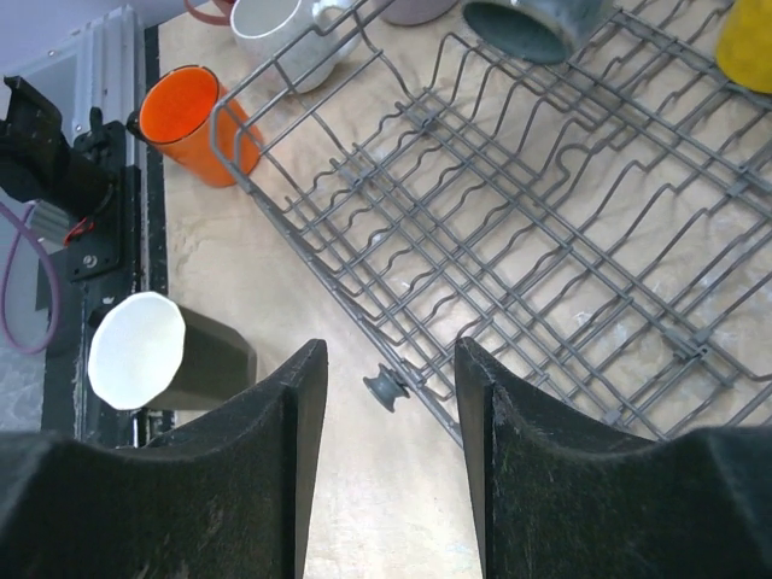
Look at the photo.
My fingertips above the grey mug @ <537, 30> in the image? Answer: no
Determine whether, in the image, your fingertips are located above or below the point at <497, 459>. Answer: above
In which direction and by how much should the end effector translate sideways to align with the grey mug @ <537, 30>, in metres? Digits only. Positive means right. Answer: 0.091
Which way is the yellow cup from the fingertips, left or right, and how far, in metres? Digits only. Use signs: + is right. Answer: 0.264
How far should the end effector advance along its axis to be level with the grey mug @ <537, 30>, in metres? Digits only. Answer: 0.231
